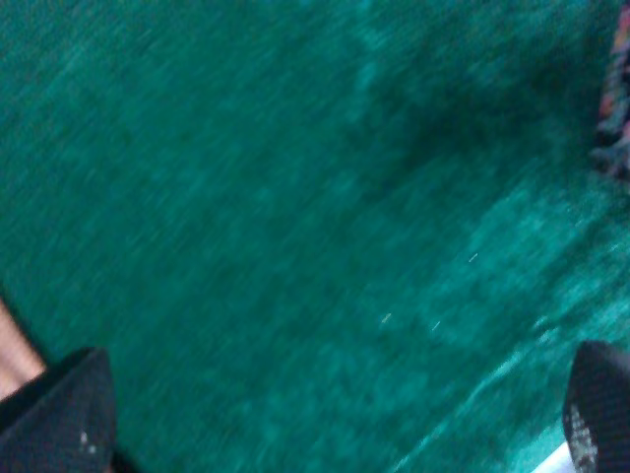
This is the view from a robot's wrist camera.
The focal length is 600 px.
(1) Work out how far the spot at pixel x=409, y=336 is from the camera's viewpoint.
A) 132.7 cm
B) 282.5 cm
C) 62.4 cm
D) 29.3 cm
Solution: D
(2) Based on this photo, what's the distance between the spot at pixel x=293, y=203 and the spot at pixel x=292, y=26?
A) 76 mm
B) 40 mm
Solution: A
